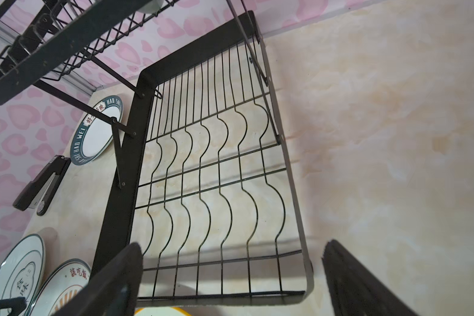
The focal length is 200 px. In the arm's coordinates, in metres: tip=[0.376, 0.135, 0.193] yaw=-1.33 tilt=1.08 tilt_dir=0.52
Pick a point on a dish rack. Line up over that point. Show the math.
Dish rack: at (205, 184)
Going straight down, the gripper lands at: (301, 261)
Offset right in the picture ≈ -0.132 m
Offset up in the picture ≈ 0.107 m
Picture right, in the arm's axes = (cos(yaw), sin(yaw)) = (cos(-1.33), sin(-1.33)) = (0.238, -0.971)
Picture up, in the arm's axes = (-sin(yaw), cos(yaw)) = (0.971, 0.238)
Move = offset right × picture right + offset up × picture up = -0.132 × (0.238, -0.971) + 0.107 × (0.971, 0.238) = (0.072, 0.154) m
New position = tip + move = (0.376, 0.135) + (0.072, 0.154) = (0.448, 0.289) m
Distance to move = √(0.072² + 0.154²) = 0.170 m
Lined up to begin with (within 0.02 m)? 0.170 ≥ 0.02, so no
